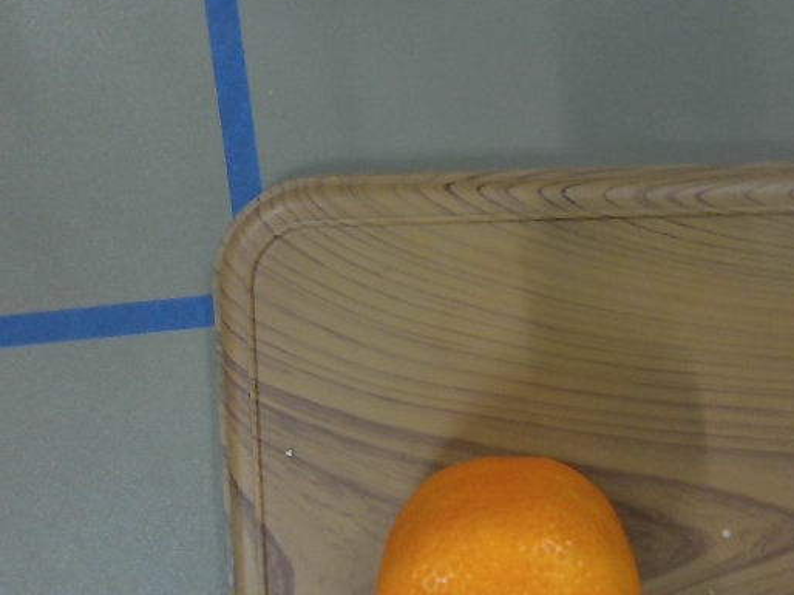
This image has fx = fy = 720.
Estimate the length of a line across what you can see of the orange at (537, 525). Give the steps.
Real size ≈ 6.0 cm
Edges: (393, 525), (620, 525)
Size in pixels = 620 - 393 = 227 px
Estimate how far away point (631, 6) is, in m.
0.220
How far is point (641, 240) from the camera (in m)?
0.214
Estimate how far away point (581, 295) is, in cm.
21.5
